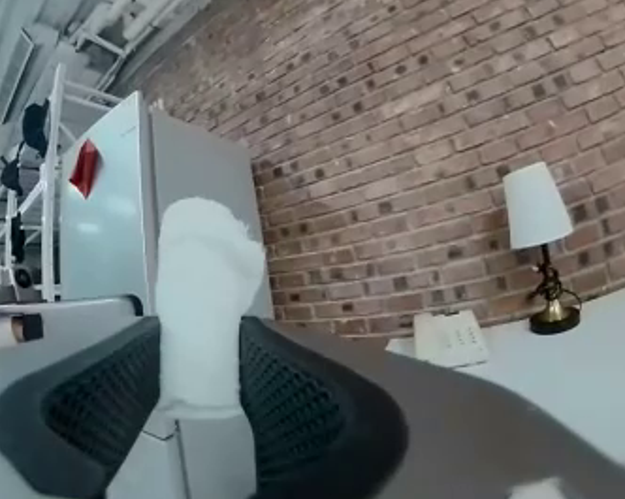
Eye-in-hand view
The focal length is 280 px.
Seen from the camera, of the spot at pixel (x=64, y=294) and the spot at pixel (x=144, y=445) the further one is the spot at pixel (x=64, y=294).
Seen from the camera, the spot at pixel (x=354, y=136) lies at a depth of 0.965 metres.
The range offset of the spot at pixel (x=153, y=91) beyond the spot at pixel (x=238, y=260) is 1.281 metres.
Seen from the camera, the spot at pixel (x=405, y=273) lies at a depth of 0.937 metres.
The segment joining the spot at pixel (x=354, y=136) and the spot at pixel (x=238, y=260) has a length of 0.946 metres.
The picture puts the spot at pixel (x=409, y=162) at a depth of 0.906 metres.
